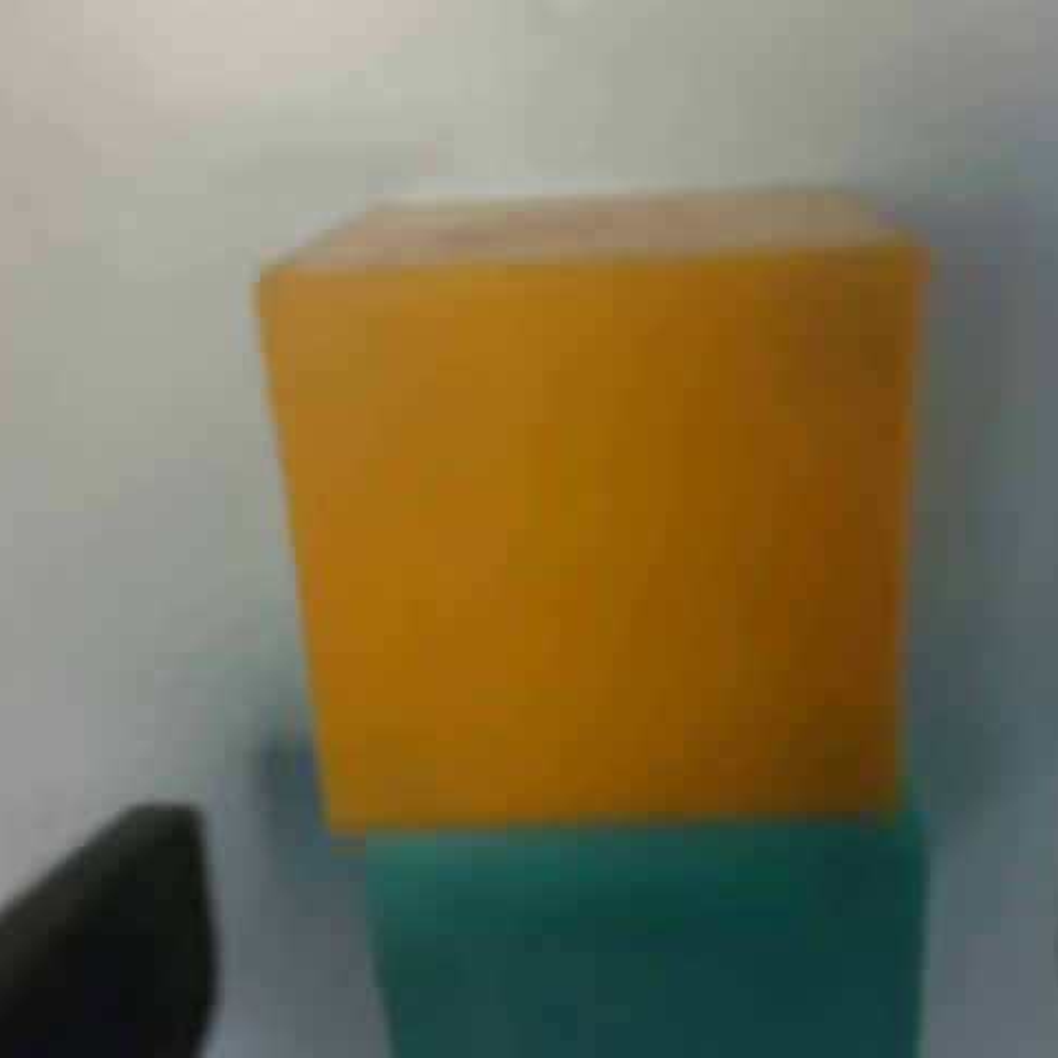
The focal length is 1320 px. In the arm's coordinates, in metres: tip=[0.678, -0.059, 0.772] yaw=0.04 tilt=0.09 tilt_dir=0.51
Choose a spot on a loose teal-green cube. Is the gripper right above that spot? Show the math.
Loose teal-green cube: at (644, 937)
Where the gripper would land: (624, 878)
Offset right in the picture ~ -0.001 m
Offset up in the picture ~ 0.008 m (as if seen from straight overhead; perspective puts the point's pixel below the landing spot)
Picture right, in the arm's axes = (cos(yaw), sin(yaw)) = (cos(0.04), sin(0.04)) = (0.999, 0.040)
Picture up, in the arm's axes = (-sin(yaw), cos(yaw)) = (-0.040, 0.999)
Move = offset right * picture right + offset up * picture up = -0.001 * (0.999, 0.040) + 0.008 * (-0.040, 0.999) = (-0.001, 0.008) m
Goal = tip + move = (0.678, -0.059) + (-0.001, 0.008) = (0.677, -0.051) m
Length of the move = sqrt((-0.001)**2 + 0.008**2) = 0.008 m
Lined up (within 0.02 m)? 0.008 < 0.02, so yes
